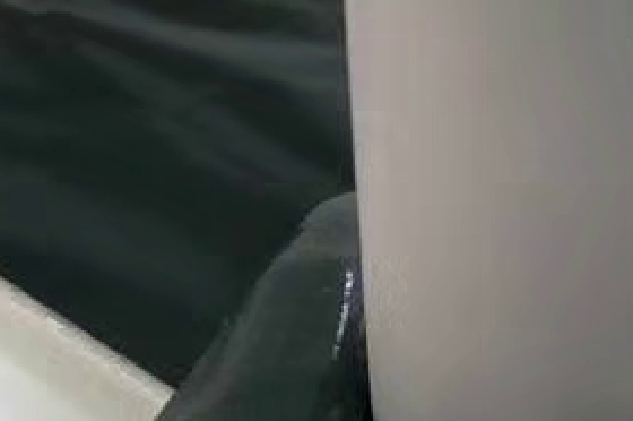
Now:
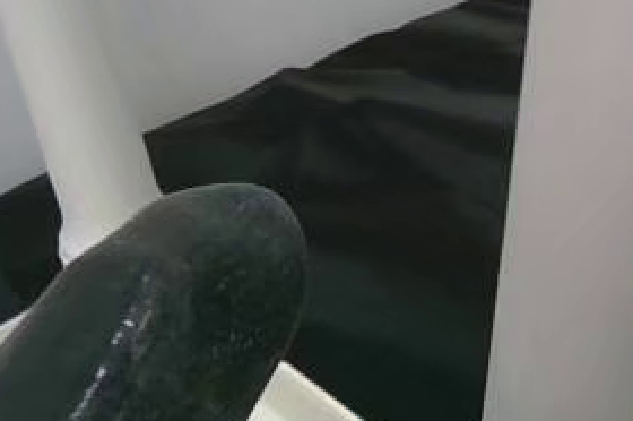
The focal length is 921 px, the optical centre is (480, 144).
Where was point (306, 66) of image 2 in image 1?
out of view
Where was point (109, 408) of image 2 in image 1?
on the gripper
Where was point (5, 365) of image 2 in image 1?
on the gripper
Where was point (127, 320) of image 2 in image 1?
on the gripper
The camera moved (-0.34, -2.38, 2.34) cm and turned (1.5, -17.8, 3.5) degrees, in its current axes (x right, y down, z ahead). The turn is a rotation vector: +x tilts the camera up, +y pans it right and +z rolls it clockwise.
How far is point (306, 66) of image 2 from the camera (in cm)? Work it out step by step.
In image 1: out of view, so can't triangulate
Depth by eye ~ 59.8 cm
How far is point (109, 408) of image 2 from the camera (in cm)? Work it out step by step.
In image 1: it moves with the camera, so can't triangulate
Depth by eye ~ 6.1 cm
